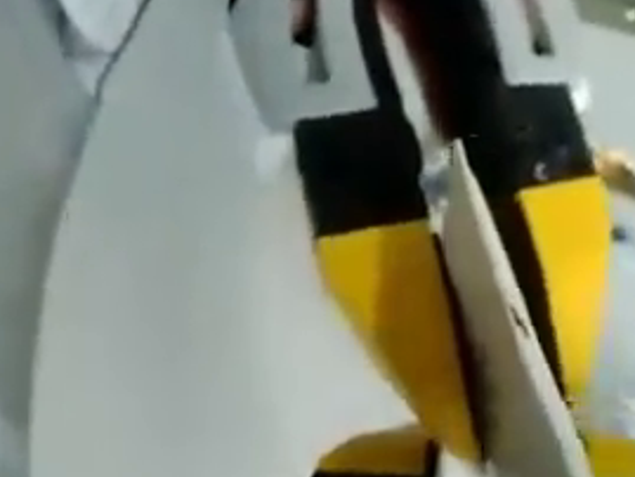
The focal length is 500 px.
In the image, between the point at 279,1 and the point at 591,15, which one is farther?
the point at 591,15

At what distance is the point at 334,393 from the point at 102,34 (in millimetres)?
610

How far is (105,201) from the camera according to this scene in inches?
11.96

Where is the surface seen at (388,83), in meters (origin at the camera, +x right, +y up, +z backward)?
(0.013, 0.030, -0.094)

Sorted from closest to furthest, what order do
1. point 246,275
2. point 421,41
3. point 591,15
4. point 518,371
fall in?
point 518,371 < point 421,41 < point 246,275 < point 591,15

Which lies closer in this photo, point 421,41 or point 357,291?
point 357,291

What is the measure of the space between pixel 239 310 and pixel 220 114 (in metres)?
0.166

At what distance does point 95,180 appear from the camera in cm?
31.4

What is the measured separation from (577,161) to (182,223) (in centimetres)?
24.8

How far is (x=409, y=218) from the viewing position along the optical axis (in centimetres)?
8.7

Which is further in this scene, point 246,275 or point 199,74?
point 199,74

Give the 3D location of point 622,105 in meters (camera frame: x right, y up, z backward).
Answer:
(0.320, 0.145, -0.450)

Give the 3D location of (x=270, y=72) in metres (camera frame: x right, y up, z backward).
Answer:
(-0.011, 0.031, -0.093)

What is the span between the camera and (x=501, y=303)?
7.1 centimetres

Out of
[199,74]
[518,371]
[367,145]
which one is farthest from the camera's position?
[199,74]

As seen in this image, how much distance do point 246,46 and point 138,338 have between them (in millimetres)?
194

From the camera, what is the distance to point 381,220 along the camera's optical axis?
0.286ft

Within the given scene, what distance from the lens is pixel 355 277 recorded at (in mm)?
88

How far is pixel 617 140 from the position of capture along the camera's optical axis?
40.0 cm

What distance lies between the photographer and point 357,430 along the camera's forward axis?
224 millimetres

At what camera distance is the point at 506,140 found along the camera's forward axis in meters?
0.092

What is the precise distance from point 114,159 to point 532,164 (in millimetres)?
305

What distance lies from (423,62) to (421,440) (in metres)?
0.086
